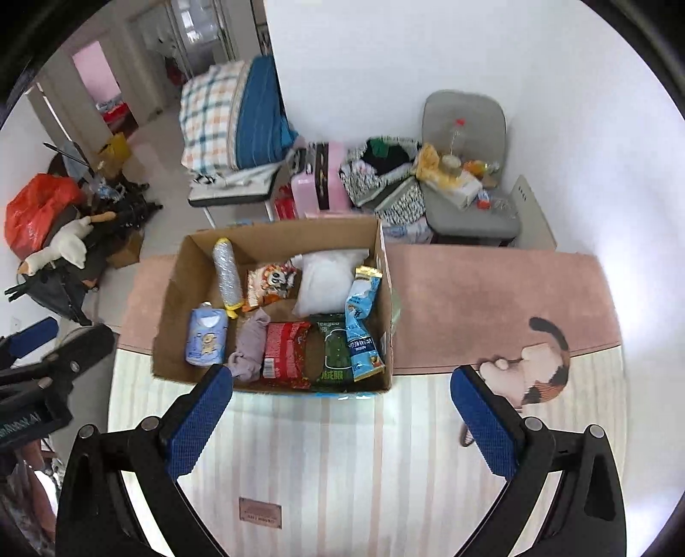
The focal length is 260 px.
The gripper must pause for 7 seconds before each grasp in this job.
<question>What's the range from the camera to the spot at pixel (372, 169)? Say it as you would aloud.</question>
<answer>ninety-seven centimetres</answer>
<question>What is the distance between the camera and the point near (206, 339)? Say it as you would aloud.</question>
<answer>thirty-eight centimetres</answer>
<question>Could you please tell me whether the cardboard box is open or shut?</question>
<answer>Open</answer>
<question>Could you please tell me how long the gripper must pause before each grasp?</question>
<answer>7 seconds</answer>
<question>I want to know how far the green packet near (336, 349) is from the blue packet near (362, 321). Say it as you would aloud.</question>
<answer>five centimetres</answer>
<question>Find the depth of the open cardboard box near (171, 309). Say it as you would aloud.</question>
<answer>thirty-five centimetres</answer>
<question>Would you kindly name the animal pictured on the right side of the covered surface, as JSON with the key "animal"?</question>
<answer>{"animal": "cat"}</answer>
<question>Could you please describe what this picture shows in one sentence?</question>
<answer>Two gripper arms with blue pads reach over a covered surface holding a cardboard box of assorted packets and items, with a cluttered room behind.</answer>
